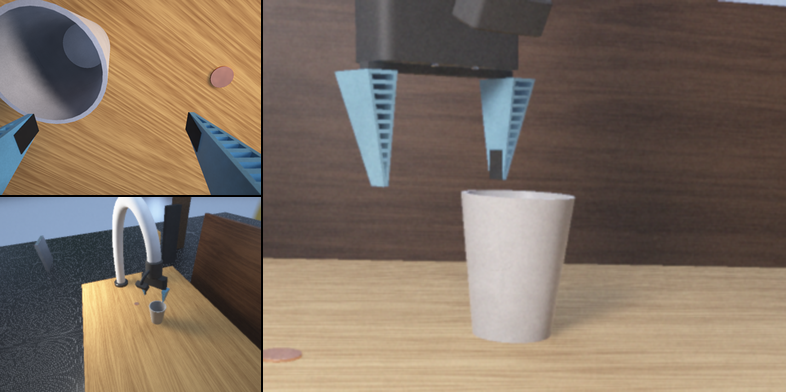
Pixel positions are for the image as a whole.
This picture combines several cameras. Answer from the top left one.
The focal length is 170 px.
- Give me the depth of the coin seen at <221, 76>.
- It's roughly 0.197 m from the lens.
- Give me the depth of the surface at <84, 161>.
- It's roughly 0.262 m from the lens.
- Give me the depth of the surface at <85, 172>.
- It's roughly 0.273 m from the lens.
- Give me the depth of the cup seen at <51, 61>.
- It's roughly 0.165 m from the lens.
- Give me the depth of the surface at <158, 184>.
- It's roughly 0.280 m from the lens.
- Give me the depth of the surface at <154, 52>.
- It's roughly 0.190 m from the lens.
